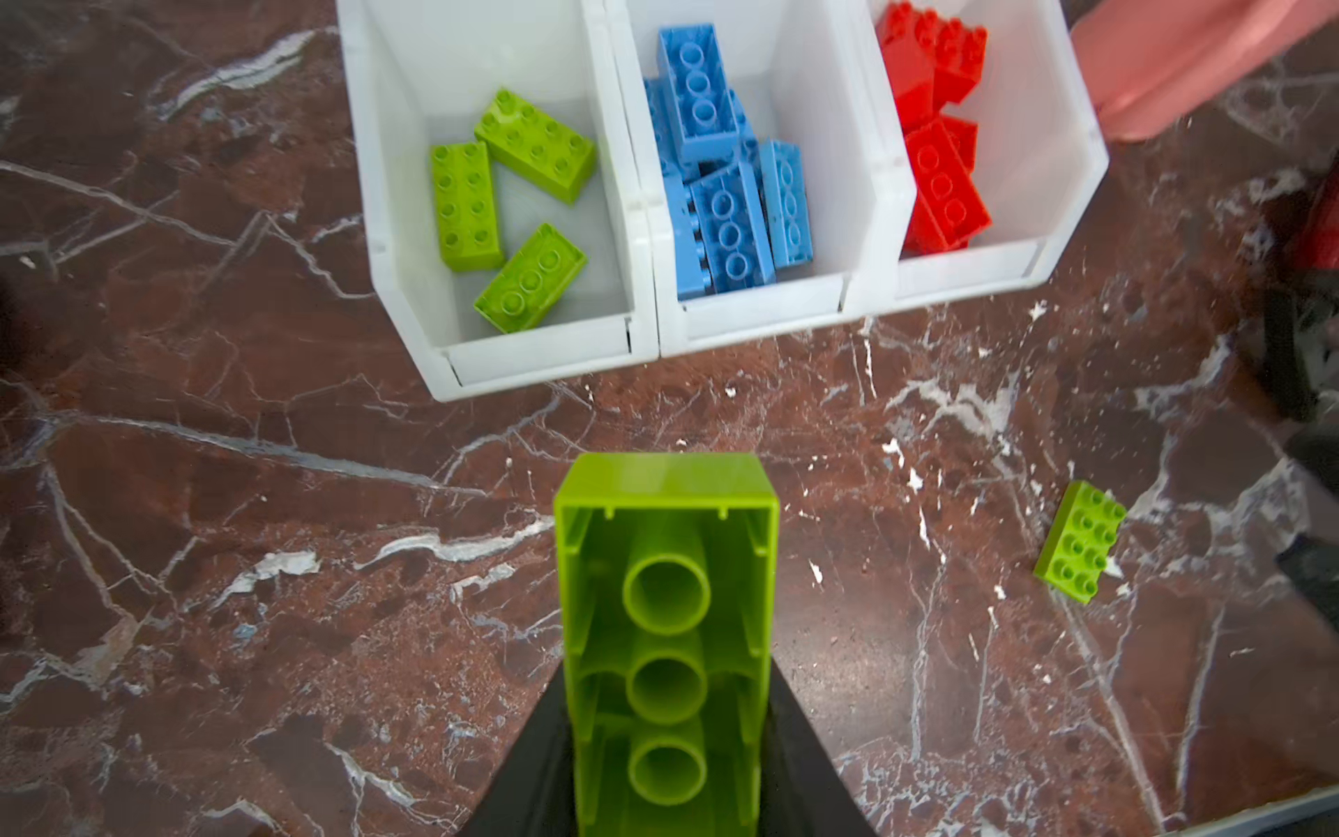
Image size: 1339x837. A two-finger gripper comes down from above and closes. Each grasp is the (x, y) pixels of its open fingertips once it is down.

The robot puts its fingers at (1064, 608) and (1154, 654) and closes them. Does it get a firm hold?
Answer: No

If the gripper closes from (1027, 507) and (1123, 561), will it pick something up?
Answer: Yes

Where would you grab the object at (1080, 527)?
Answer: [[1038, 517], [1109, 563]]

